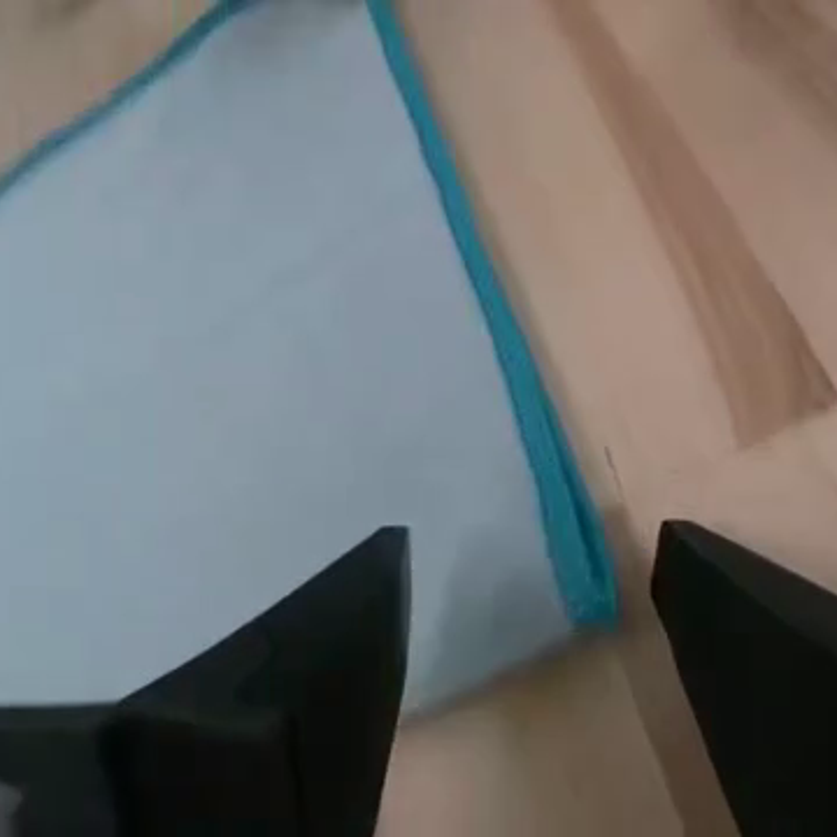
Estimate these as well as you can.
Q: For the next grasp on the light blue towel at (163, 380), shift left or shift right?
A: Left
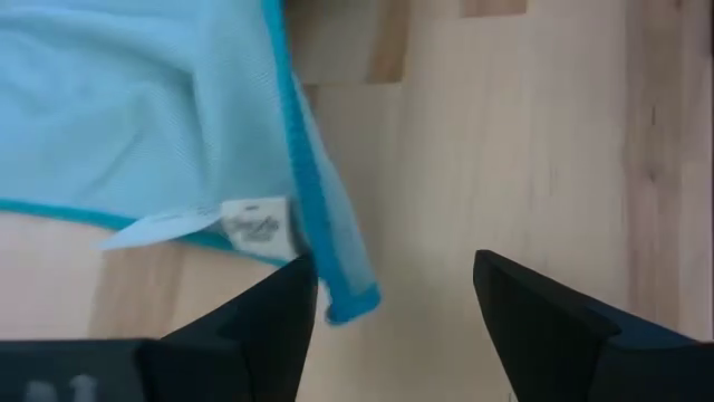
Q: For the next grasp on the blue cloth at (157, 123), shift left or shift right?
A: Left
